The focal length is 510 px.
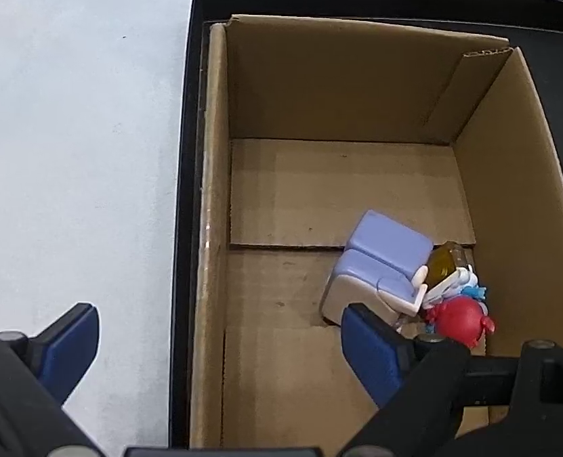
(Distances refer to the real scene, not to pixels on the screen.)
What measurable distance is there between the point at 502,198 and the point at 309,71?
118 millimetres

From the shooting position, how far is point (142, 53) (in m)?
0.336

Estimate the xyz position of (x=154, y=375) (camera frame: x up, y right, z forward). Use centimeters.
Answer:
(-7.6, -6.4, 24.5)

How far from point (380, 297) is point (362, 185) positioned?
87 millimetres

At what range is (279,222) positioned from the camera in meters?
0.272

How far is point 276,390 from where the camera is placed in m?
0.239

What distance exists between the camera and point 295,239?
0.883 ft

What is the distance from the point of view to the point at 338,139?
0.959 feet

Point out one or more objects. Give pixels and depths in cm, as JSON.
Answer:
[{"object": "lavender block", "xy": [383, 256], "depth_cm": 22.6}, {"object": "plain brown cardboard box", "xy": [519, 175], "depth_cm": 22.6}]

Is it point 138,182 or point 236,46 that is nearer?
point 236,46

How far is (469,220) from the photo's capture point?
278mm

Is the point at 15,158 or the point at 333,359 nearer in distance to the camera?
the point at 333,359

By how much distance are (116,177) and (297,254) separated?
4.67 inches

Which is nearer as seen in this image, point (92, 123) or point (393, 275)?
point (393, 275)

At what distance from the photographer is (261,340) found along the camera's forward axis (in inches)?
9.78

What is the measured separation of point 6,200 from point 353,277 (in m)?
0.216

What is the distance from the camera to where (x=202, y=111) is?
305 millimetres

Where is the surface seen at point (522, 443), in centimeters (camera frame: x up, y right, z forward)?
(-3.2, 3.6, 6.3)
